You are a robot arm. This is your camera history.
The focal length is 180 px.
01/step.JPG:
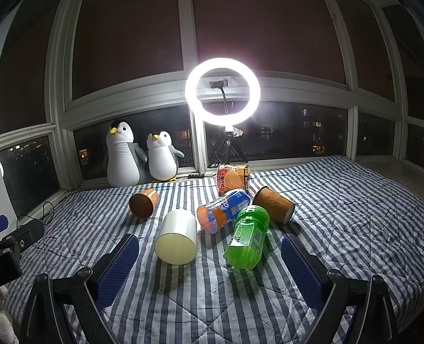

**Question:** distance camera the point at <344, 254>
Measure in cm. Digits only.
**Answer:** 24.5

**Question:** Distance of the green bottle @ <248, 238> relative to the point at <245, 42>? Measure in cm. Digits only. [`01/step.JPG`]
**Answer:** 82.2

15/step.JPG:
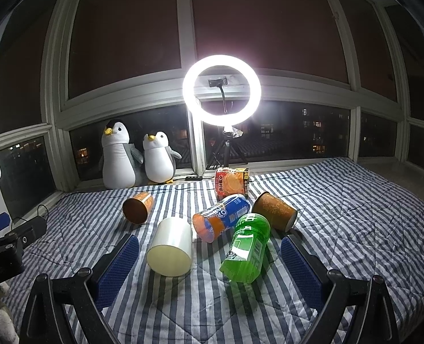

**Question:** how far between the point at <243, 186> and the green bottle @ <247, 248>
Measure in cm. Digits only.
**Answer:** 27.2

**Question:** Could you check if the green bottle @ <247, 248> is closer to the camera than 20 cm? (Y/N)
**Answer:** N

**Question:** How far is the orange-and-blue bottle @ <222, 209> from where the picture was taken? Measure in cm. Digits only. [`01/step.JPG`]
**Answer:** 37.0

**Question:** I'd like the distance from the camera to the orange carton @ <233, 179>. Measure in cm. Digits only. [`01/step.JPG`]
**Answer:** 53.4

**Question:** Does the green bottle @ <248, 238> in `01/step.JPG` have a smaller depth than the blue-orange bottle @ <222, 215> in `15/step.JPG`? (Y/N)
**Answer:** Y

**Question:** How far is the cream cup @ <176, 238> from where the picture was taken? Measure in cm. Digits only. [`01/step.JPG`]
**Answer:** 27.5

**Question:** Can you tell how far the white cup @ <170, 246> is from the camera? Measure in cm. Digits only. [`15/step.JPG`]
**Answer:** 24.6

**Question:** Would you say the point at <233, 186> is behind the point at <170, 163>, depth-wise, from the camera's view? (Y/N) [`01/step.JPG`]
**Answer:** N

